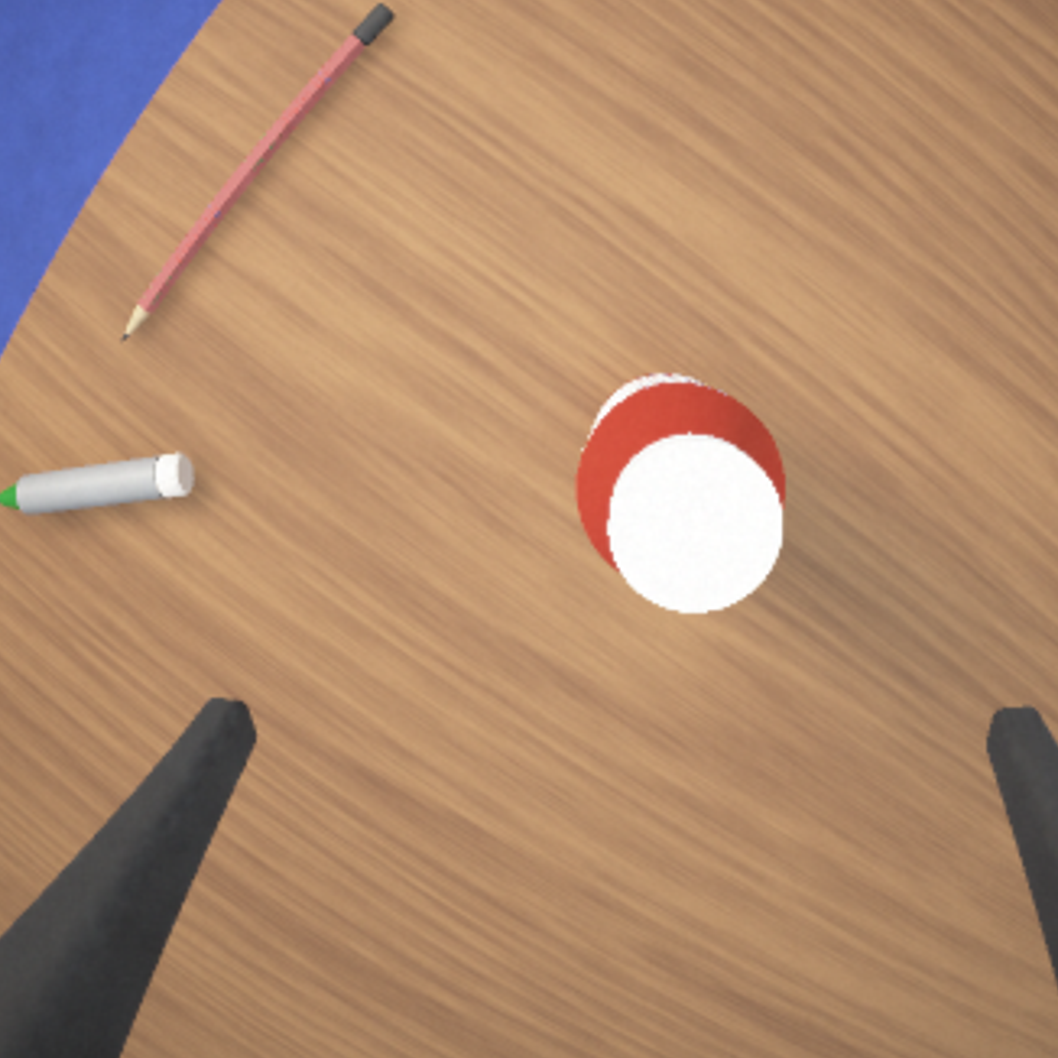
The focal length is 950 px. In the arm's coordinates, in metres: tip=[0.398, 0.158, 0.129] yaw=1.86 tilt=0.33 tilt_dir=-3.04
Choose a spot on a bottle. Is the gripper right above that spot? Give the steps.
Bottle: at (683, 491)
Where the gripper would land: (616, 569)
Offset right in the image ~ 0.012 m
Offset up in the image ~ 0.023 m
Image right, in the arm's axes = (cos(yaw), sin(yaw)) = (cos(1.86), sin(1.86)) = (-0.285, 0.958)
Image up, in the arm's axes = (-sin(yaw), cos(yaw)) = (-0.958, -0.285)
Move = offset right * image right + offset up * image up = 0.012 * (-0.285, 0.958) + 0.023 * (-0.958, -0.285) = (-0.025, 0.005) m
Goal = tip + move = (0.398, 0.158) + (-0.025, 0.005) = (0.373, 0.163) m
Length of the move = sqrt((-0.025)**2 + 0.005**2) = 0.025 m
Lined up (within 0.02 m)? 0.025 >= 0.02, so no
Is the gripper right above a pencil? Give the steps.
Pencil: at (258, 160)
Where the gripper would land: (616, 569)
Offset right in the image ~ -0.119 m
Offset up in the image ~ 0.115 m
Image right, in the arm's axes = (cos(yaw), sin(yaw)) = (cos(1.86), sin(1.86)) = (-0.285, 0.958)
Image up, in the arm's axes = (-sin(yaw), cos(yaw)) = (-0.958, -0.285)
Move = offset right * image right + offset up * image up = -0.119 * (-0.285, 0.958) + 0.115 * (-0.958, -0.285) = (-0.076, -0.147) m
Goal = tip + move = (0.398, 0.158) + (-0.076, -0.147) = (0.322, 0.011) m
Length of the move = sqrt((-0.076)**2 + (-0.147)**2) = 0.165 m
Lined up (within 0.02 m)? 0.165 >= 0.02, so no
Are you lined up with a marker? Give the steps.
Marker: at (102, 485)
Where the gripper would land: (616, 569)
Offset right in the image ~ -0.179 m
Offset up in the image ~ 0.008 m
Image right, in the arm's axes = (cos(yaw), sin(yaw)) = (cos(1.86), sin(1.86)) = (-0.285, 0.958)
Image up, in the arm's axes = (-sin(yaw), cos(yaw)) = (-0.958, -0.285)
Move = offset right * image right + offset up * image up = -0.179 * (-0.285, 0.958) + 0.008 * (-0.958, -0.285) = (0.043, -0.174) m
Goal = tip + move = (0.398, 0.158) + (0.043, -0.174) = (0.441, -0.016) m
Length of the move = sqrt(0.043**2 + (-0.174)**2) = 0.179 m
Lined up (within 0.02 m)? 0.179 >= 0.02, so no
